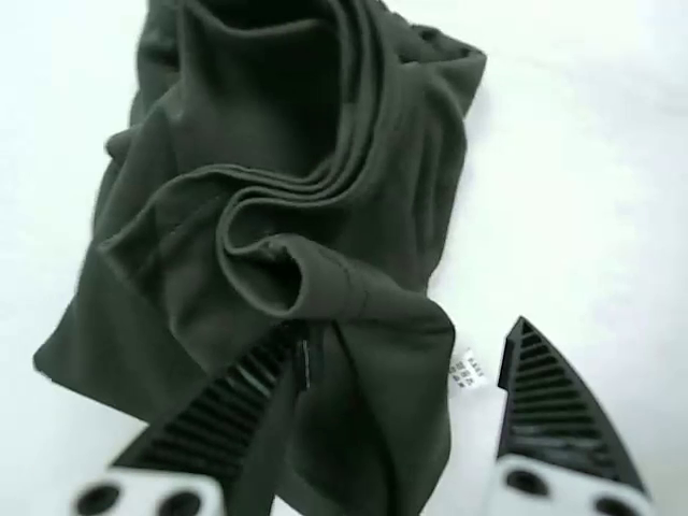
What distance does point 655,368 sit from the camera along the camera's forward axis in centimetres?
17.5

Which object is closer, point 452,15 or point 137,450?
point 137,450

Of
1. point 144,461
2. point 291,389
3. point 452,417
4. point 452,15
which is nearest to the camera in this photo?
point 144,461

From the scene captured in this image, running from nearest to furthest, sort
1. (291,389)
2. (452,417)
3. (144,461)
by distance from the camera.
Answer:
(144,461), (291,389), (452,417)

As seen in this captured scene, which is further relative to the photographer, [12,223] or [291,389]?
[12,223]

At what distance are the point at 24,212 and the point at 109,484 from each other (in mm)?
152

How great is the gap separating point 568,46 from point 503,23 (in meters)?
0.021

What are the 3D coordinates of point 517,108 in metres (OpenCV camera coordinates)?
(0.056, -0.048, 0.158)

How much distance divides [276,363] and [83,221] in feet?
0.390

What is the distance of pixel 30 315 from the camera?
197 mm

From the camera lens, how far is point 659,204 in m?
0.161

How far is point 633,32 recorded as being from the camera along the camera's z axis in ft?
0.486

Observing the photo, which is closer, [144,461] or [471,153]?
[144,461]

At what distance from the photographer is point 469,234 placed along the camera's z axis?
0.170m

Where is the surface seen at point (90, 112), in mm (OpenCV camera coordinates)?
(-90, -51, 173)

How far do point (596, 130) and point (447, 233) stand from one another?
5.7cm

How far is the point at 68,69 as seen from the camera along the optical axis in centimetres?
17.0

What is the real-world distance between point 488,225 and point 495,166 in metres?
0.020

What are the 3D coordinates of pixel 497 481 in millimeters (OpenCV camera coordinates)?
(23, 33, 73)

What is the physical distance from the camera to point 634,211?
162mm

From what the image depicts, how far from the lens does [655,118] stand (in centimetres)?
15.4

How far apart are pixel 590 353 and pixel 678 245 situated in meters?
0.047

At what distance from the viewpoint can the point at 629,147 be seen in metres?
0.157
